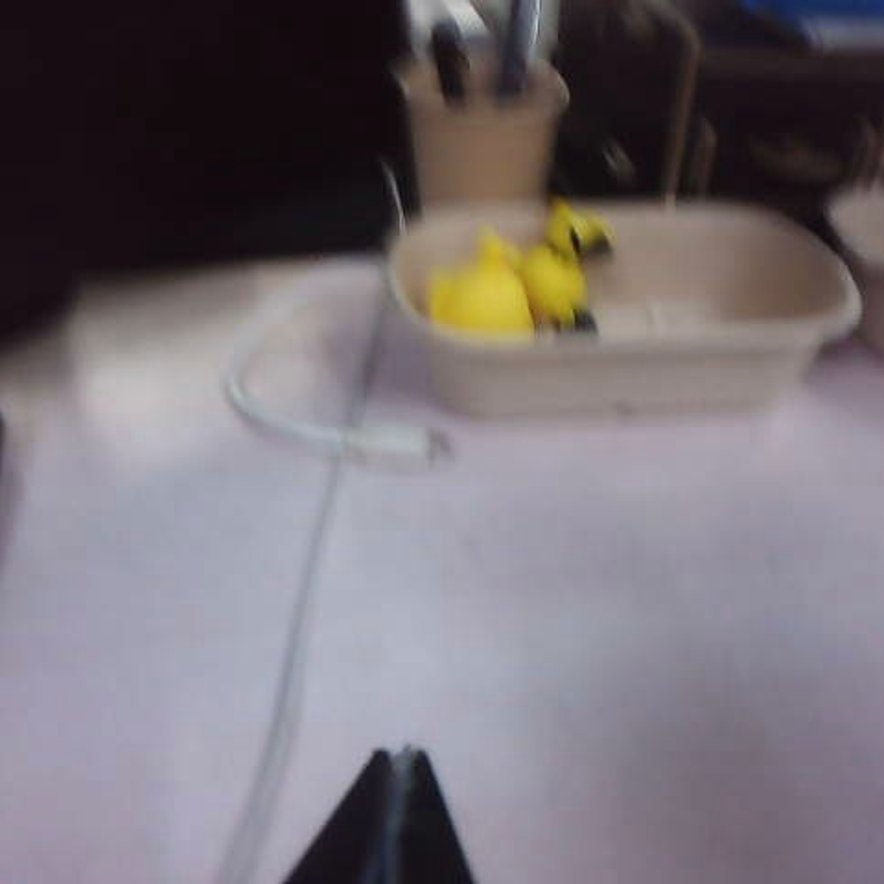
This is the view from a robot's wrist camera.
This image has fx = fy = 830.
For the fingers to point right at the pen cup, the wrist-cam view says move up.
For the fingertips to be even with the yellow duck at <479, 299>, the arm must advance 24cm.
The forward distance from the fingertips along the approach axis to the pen cup is 31cm.
